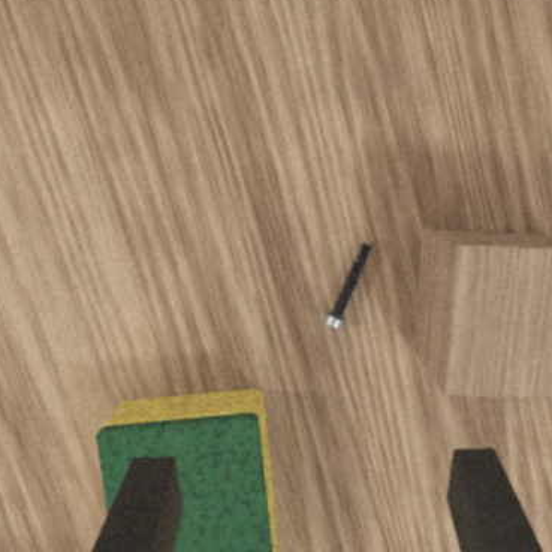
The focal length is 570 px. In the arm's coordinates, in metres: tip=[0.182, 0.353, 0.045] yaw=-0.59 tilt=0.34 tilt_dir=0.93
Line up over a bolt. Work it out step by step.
Bolt: at (347, 289)
Going straight down, the gripper lands at: (307, 320)
Error right in the picture: about 0.019 m
Error up in the picture: about 0.016 m
Picture right, in the arm's axes = (cos(yaw), sin(yaw)) = (cos(-0.59), sin(-0.59)) = (0.831, -0.556)
Picture up, in the arm's axes = (-sin(yaw), cos(yaw)) = (0.556, 0.831)
Move = error right * picture right + error up * picture up = 0.019 * (0.831, -0.556) + 0.016 * (0.556, 0.831) = (0.025, 0.003) m
Goal = tip + move = (0.182, 0.353) + (0.025, 0.003) = (0.207, 0.356) m
Distance to move = sqrt(0.025^2 + 0.003^2) = 0.025 m
Already lined up (within 0.02 m)? 0.025 >= 0.02, so no
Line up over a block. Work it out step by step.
Block: at (510, 314)
Going straight down, the gripper lands at: (307, 320)
Error right in the picture: about 0.075 m
Error up in the picture: about 0.015 m
Picture right, in the arm's axes = (cos(yaw), sin(yaw)) = (cos(-0.59), sin(-0.59)) = (0.831, -0.556)
Picture up, in the arm's axes = (-sin(yaw), cos(yaw)) = (0.556, 0.831)
Move = error right * picture right + error up * picture up = 0.075 * (0.831, -0.556) + 0.015 * (0.556, 0.831) = (0.071, -0.029) m
Goal = tip + move = (0.182, 0.353) + (0.071, -0.029) = (0.253, 0.324) m
Distance to move = sqrt(0.071^2 + (-0.029)^2) = 0.077 m
Already lined up (within 0.02 m)? 0.077 >= 0.02, so no
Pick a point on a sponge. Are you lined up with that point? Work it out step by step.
Sponge: at (205, 464)
Going straight down, the gripper lands at: (307, 320)
Error right in the picture: about -0.043 m
Error up in the picture: about -0.052 m
Picture right, in the arm's axes = (cos(yaw), sin(yaw)) = (cos(-0.59), sin(-0.59)) = (0.831, -0.556)
Picture up, in the arm's axes = (-sin(yaw), cos(yaw)) = (0.556, 0.831)
Move = error right * picture right + error up * picture up = -0.043 * (0.831, -0.556) + (-0.052) * (0.556, 0.831) = (-0.065, -0.019) m
Goal = tip + move = (0.182, 0.353) + (-0.065, -0.019) = (0.117, 0.334) m
Distance to move = sqrt((-0.065)^2 + (-0.019)^2) = 0.068 m
Lined up (within 0.02 m)? 0.068 >= 0.02, so no
